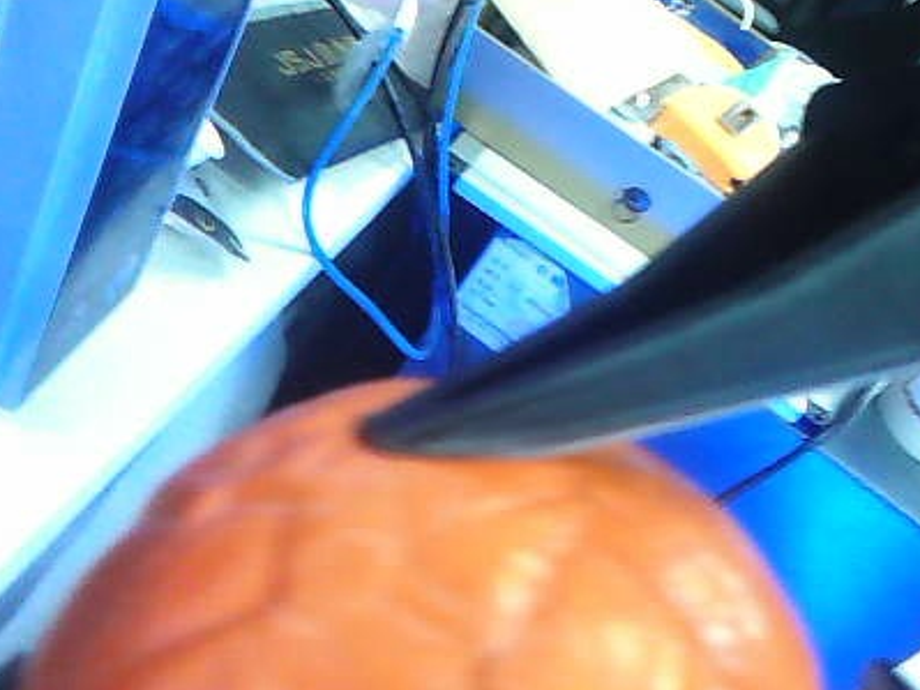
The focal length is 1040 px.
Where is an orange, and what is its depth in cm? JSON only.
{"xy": [411, 610], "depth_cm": 7.7}
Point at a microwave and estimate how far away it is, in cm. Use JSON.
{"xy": [19, 45], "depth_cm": 27.5}
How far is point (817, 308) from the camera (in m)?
0.099
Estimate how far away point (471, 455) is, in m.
0.090
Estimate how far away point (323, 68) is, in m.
0.576
